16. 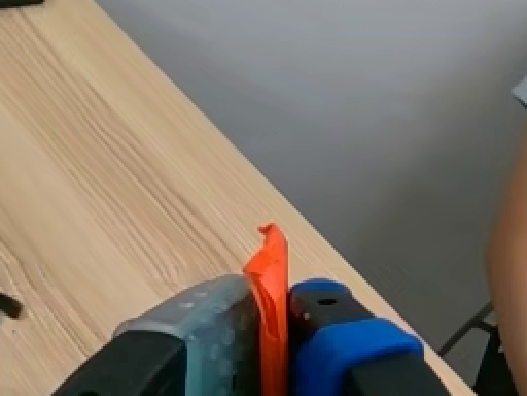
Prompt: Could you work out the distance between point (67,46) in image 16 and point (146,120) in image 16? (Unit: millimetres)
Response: 116

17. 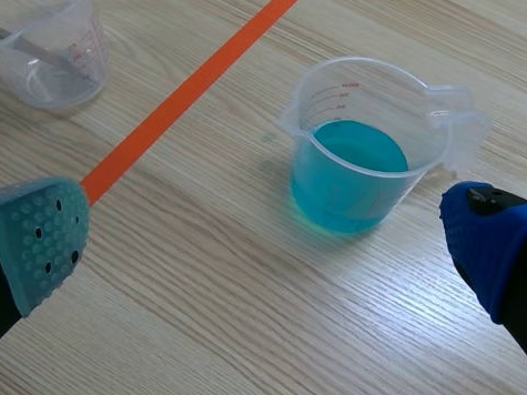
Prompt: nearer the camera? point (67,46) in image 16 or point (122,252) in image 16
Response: point (122,252) in image 16

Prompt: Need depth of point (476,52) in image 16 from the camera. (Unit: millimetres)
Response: 936

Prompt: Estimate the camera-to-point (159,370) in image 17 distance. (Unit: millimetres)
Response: 263

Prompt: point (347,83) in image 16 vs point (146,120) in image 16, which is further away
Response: point (347,83) in image 16

